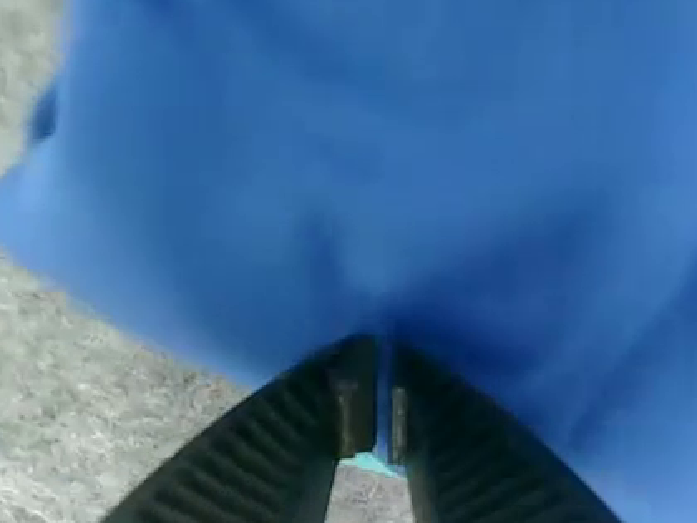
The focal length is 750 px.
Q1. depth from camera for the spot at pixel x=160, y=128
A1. 0.137 m

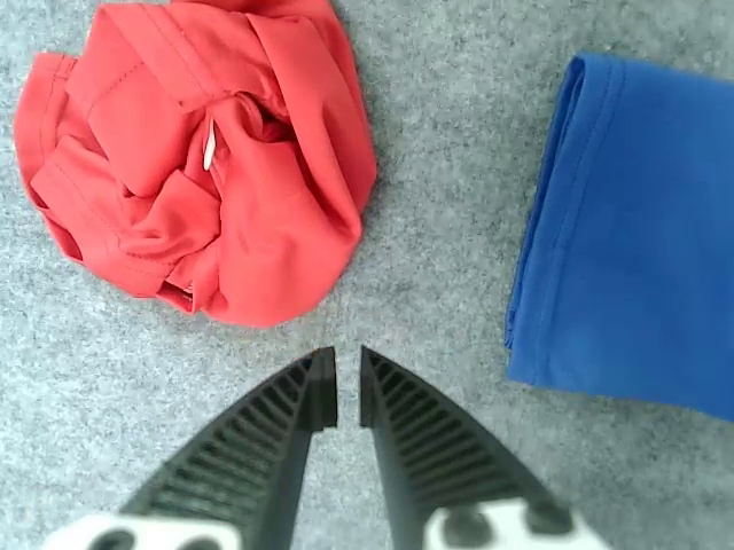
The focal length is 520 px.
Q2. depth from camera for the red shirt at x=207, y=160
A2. 0.193 m

